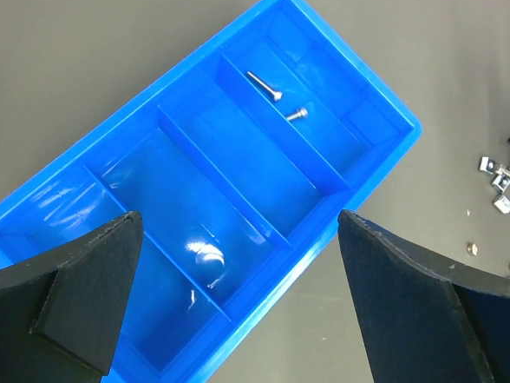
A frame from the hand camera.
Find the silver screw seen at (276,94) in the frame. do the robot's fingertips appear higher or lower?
Lower.
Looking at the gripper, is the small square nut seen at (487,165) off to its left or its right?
Right.
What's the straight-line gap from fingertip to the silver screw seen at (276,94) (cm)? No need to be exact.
Around 26 cm.
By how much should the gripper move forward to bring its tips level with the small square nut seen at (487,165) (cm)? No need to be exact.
Around 21 cm.
